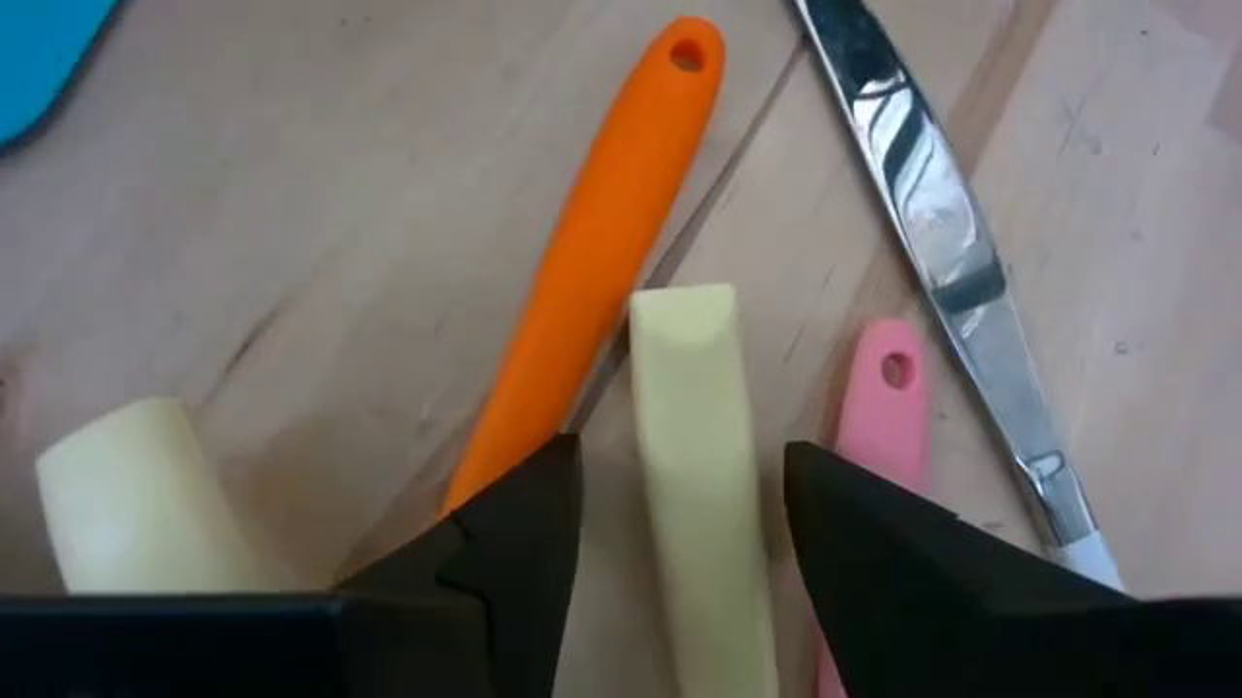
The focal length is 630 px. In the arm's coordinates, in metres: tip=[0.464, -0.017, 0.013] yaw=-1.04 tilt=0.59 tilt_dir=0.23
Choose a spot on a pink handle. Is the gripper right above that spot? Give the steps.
Pink handle: at (883, 396)
Spot straight below the gripper: (684, 464)
Offset right in the image ≈ 0.033 m
Offset up in the image ≈ 0.011 m
Image right, in the arm's axes = (cos(yaw), sin(yaw)) = (cos(-1.04), sin(-1.04)) = (0.506, -0.862)
Image up, in the arm's axes = (-sin(yaw), cos(yaw)) = (0.862, 0.506)
Move = offset right * image right + offset up * image up = 0.033 * (0.506, -0.862) + 0.011 * (0.862, 0.506) = (0.026, -0.023) m
Goal = tip + move = (0.464, -0.017) + (0.026, -0.023) = (0.490, -0.040) m
Distance to move = sqrt(0.026^2 + (-0.023)^2) = 0.035 m
Lined up (within 0.02 m)? 0.035 >= 0.02, so no
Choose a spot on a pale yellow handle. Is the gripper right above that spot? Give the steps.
Pale yellow handle: at (691, 427)
Spot straight below the gripper: (684, 464)
Offset right in the image ≈ -0.003 m
Offset up in the image ≈ 0.005 m
Image right, in the arm's axes = (cos(yaw), sin(yaw)) = (cos(-1.04), sin(-1.04)) = (0.506, -0.862)
Image up, in the arm's axes = (-sin(yaw), cos(yaw)) = (0.862, 0.506)
Move = offset right * image right + offset up * image up = -0.003 * (0.506, -0.862) + 0.005 * (0.862, 0.506) = (0.003, 0.005) m
Goal = tip + move = (0.464, -0.017) + (0.003, 0.005) = (0.467, -0.012) m
Distance to move = sqrt(0.003^2 + 0.005^2) = 0.006 m
Lined up (within 0.02 m)? 0.006 < 0.02, so yes
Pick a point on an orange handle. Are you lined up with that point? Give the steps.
Orange handle: at (604, 253)
Spot straight below the gripper: (684, 464)
Offset right in the image ≈ -0.017 m
Offset up in the image ≈ 0.033 m
Image right, in the arm's axes = (cos(yaw), sin(yaw)) = (cos(-1.04), sin(-1.04)) = (0.506, -0.862)
Image up, in the arm's axes = (-sin(yaw), cos(yaw)) = (0.862, 0.506)
Move = offset right * image right + offset up * image up = -0.017 * (0.506, -0.862) + 0.033 * (0.862, 0.506) = (0.020, 0.031) m
Goal = tip + move = (0.464, -0.017) + (0.020, 0.031) = (0.484, 0.014) m
Distance to move = sqrt(0.020^2 + 0.031^2) = 0.037 m
Lined up (within 0.02 m)? 0.037 >= 0.02, so no
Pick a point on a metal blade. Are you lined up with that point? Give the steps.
Metal blade: at (932, 214)
Spot straight below the gripper: (684, 464)
Offset right in the image ≈ 0.046 m
Offset up in the image ≈ 0.045 m
Image right, in the arm's axes = (cos(yaw), sin(yaw)) = (cos(-1.04), sin(-1.04)) = (0.506, -0.862)
Image up, in the arm's axes = (-sin(yaw), cos(yaw)) = (0.862, 0.506)
Move = offset right * image right + offset up * image up = 0.046 * (0.506, -0.862) + 0.045 * (0.862, 0.506) = (0.062, -0.017) m
Goal = tip + move = (0.464, -0.017) + (0.062, -0.017) = (0.526, -0.034) m
Distance to move = sqrt(0.062^2 + (-0.017)^2) = 0.064 m
Lined up (within 0.02 m)? 0.064 >= 0.02, so no
